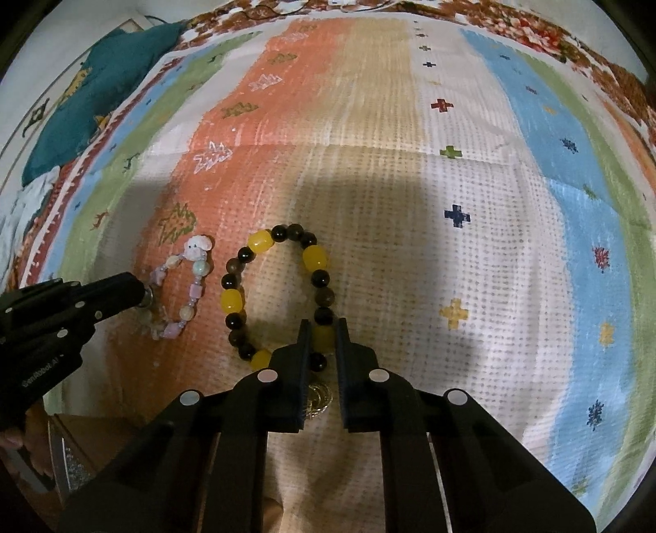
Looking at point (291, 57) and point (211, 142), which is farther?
point (291, 57)

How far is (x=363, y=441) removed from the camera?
10.0 cm

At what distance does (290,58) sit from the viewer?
0.798 ft

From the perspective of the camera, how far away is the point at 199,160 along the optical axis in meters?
0.186

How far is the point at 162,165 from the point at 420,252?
0.245m

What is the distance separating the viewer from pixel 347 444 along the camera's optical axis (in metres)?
0.101

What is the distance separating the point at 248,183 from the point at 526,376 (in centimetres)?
21.2

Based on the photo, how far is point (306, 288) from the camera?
0.133m

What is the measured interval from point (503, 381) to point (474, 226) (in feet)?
0.290

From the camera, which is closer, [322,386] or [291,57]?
[322,386]

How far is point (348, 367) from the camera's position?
0.083 metres

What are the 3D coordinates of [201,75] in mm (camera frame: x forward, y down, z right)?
(276, -308, -199)

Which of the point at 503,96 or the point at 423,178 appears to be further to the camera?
the point at 503,96

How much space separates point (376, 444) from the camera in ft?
0.324

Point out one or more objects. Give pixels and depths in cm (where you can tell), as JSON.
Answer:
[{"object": "gold charm", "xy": [317, 395], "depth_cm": 11.0}, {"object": "teal cushion", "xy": [102, 94]}]

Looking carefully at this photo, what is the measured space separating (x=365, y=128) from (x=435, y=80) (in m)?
0.124

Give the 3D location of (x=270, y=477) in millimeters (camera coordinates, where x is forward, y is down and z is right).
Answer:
(98, 111, -30)

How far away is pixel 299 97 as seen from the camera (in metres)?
0.199
